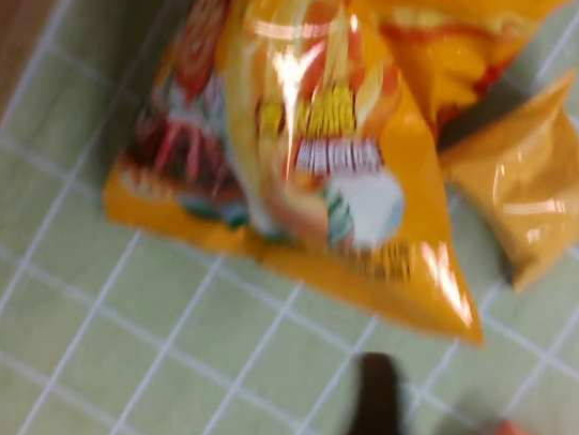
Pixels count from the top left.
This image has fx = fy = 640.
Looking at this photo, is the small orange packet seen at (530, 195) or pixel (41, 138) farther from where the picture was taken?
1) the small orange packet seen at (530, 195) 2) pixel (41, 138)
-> 2)
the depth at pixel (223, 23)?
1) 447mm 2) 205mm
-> 2)
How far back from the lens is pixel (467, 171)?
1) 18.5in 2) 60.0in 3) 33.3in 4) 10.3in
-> 4)
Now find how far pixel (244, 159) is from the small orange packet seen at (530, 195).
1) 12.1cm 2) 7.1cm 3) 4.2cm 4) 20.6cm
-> 1)
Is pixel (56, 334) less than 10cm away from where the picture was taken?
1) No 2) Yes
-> 1)
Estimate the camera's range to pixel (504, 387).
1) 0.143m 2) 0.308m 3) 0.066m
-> 2)
